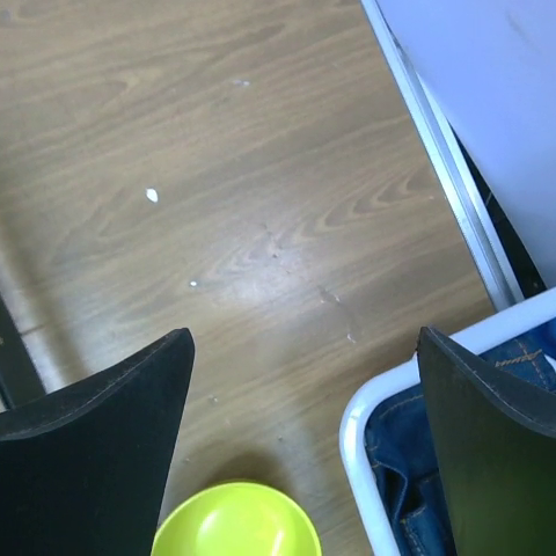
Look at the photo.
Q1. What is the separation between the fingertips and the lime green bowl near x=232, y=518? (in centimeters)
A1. around 24.8 cm

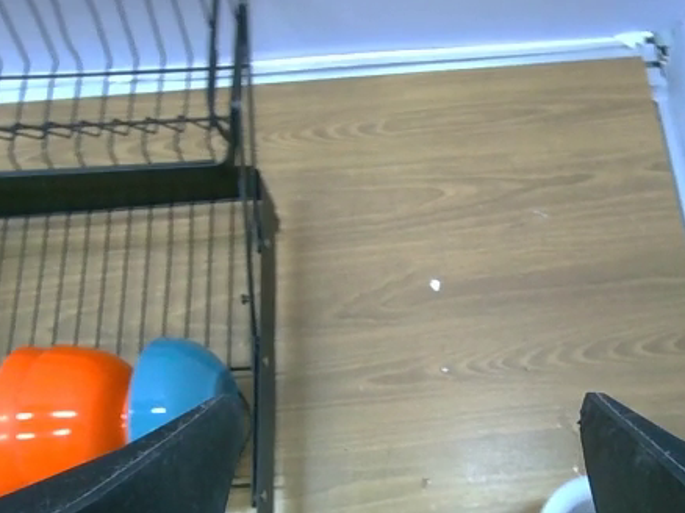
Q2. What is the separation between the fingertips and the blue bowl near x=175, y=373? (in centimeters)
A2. around 28.5 cm

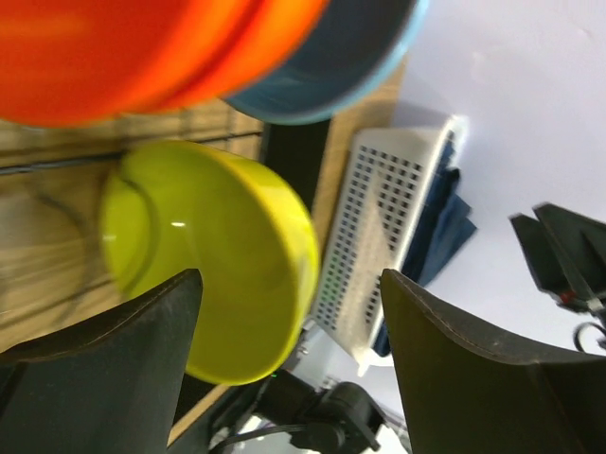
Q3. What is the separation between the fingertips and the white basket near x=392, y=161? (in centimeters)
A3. around 29.1 cm

